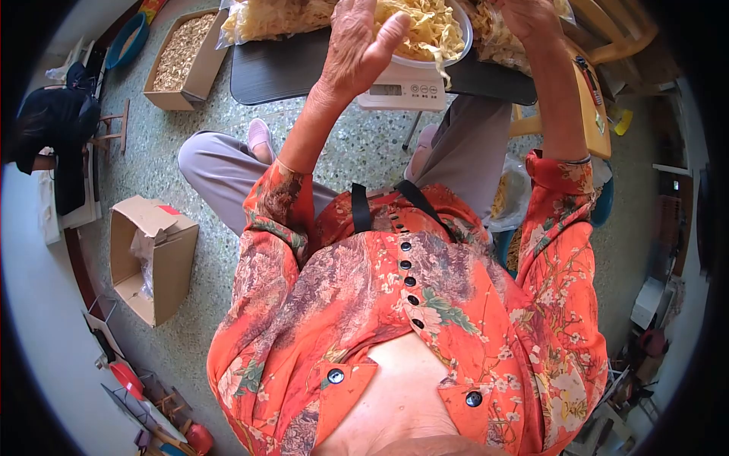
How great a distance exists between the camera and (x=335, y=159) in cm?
83.4

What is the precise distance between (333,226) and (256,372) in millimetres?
297

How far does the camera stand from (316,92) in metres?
0.22

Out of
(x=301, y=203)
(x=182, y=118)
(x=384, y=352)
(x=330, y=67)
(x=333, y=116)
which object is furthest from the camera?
(x=182, y=118)

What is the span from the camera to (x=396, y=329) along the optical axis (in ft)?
0.57

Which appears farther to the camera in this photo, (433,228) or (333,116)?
(433,228)

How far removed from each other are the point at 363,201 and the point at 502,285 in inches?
11.87

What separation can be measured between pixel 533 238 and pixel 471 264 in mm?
102

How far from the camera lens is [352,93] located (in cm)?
20.8

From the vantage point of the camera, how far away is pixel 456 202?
1.382 feet

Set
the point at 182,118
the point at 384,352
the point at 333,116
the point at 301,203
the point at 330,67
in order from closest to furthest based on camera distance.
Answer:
1. the point at 384,352
2. the point at 330,67
3. the point at 333,116
4. the point at 301,203
5. the point at 182,118

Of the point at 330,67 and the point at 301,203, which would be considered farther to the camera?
the point at 301,203

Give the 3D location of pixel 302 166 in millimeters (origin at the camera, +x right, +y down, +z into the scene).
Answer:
(-71, -68, 270)

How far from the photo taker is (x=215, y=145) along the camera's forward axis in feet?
1.13

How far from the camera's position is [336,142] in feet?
2.70

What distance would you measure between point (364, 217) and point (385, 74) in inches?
9.45

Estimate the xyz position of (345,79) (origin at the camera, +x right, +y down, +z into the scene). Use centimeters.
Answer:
(-1.6, -14.0, 19.6)

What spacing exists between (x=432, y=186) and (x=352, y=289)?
0.28m

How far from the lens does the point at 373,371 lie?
137 millimetres

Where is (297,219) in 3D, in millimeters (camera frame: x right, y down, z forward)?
(-92, -5, 330)

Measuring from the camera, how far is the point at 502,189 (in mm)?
803

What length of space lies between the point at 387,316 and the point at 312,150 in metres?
0.20

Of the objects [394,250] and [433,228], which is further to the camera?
[433,228]
